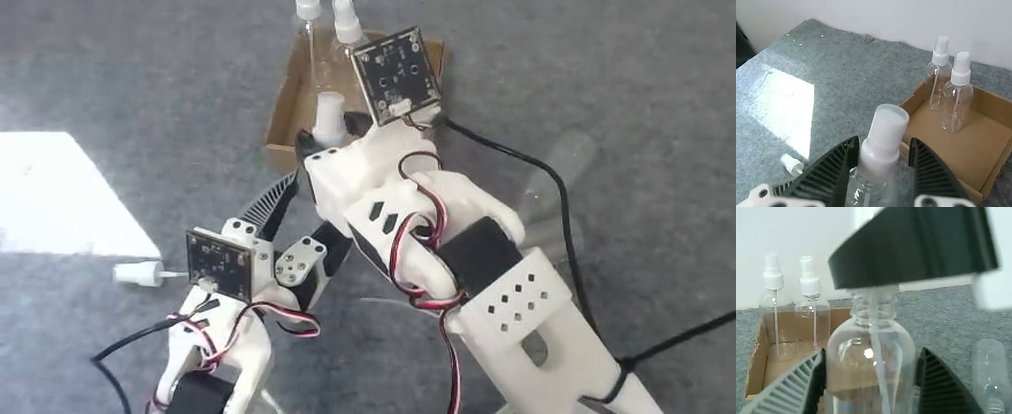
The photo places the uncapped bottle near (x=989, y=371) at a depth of 378 mm.
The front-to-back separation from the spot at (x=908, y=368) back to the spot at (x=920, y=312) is 374 mm.
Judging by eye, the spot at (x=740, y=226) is 414 mm from the camera.
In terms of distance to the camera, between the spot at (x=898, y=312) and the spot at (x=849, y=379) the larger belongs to the spot at (x=898, y=312).
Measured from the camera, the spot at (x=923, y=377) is 109 mm away.
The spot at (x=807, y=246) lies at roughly 476 mm from the camera.
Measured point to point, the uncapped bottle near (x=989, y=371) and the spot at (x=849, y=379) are 318 mm apart.
